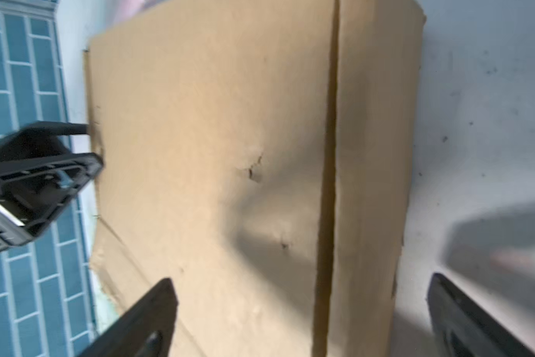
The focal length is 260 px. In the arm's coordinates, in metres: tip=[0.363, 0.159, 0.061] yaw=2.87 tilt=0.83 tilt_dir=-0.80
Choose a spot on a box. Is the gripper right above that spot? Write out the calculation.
Box: at (251, 86)
Going straight down, the gripper lands at: (295, 290)
Offset right in the picture ~ -0.014 m
Offset up in the picture ~ 0.068 m
Picture right, in the arm's axes = (cos(yaw), sin(yaw)) = (cos(2.87), sin(2.87)) = (-0.963, 0.268)
Picture up, in the arm's axes = (-sin(yaw), cos(yaw)) = (-0.268, -0.963)
Move = offset right * picture right + offset up * picture up = -0.014 * (-0.963, 0.268) + 0.068 * (-0.268, -0.963) = (-0.005, -0.069) m
Goal = tip + move = (0.363, 0.159) + (-0.005, -0.069) = (0.358, 0.090) m
Distance to move = sqrt((-0.005)**2 + (-0.069)**2) = 0.069 m
Lined up (within 0.02 m)? 0.069 >= 0.02, so no
